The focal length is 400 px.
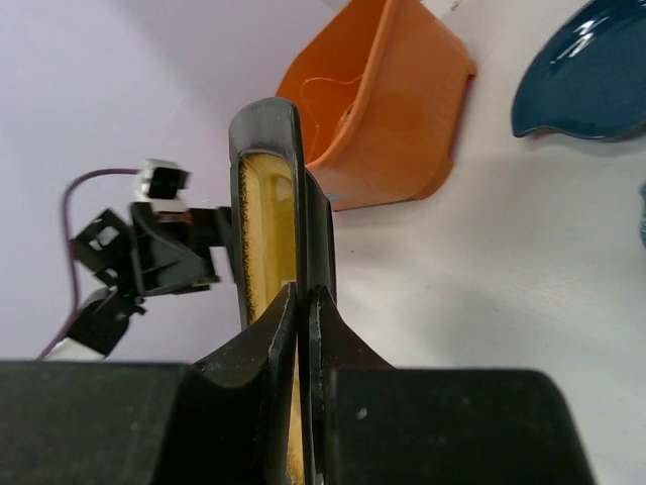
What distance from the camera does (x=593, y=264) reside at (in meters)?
0.32

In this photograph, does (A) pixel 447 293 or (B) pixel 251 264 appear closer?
(B) pixel 251 264

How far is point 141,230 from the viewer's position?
41.2 centimetres

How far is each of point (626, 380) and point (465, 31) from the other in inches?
20.57

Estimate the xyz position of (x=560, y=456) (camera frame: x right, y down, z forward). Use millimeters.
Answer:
(19, 16, 31)

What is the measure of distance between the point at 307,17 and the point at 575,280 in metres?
0.77

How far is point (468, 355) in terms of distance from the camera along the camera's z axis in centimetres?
39.7

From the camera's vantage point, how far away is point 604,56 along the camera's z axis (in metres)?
0.35

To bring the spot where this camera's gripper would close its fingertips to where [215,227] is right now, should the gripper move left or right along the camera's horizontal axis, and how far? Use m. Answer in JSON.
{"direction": "left", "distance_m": 0.129}

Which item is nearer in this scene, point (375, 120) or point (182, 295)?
point (375, 120)

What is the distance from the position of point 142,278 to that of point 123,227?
0.09 metres

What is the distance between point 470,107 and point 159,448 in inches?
22.48

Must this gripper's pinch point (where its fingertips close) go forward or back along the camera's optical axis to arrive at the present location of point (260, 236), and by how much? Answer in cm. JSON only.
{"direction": "forward", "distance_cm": 7.6}

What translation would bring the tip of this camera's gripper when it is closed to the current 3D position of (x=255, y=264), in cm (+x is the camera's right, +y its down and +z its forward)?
(-3.2, -0.8, 7.8)

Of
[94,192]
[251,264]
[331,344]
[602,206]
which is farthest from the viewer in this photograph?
[94,192]

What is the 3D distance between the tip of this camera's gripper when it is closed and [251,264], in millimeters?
88

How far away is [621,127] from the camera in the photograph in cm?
31.1

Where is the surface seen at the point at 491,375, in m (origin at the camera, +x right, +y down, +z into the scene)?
(0.015, 0.011, 0.034)

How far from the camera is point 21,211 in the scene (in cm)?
68.9

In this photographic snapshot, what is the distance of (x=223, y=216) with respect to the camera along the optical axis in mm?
495

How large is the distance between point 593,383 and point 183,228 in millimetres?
431

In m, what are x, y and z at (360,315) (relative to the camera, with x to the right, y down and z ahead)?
(0.055, 0.098, 0.579)

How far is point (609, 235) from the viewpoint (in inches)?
12.56

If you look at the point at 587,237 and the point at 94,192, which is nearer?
the point at 587,237

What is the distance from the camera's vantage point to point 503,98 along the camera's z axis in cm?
47.5

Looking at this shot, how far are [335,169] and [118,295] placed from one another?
0.30 m

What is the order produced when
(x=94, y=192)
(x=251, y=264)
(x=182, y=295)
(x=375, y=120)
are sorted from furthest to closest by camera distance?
(x=182, y=295) → (x=94, y=192) → (x=375, y=120) → (x=251, y=264)
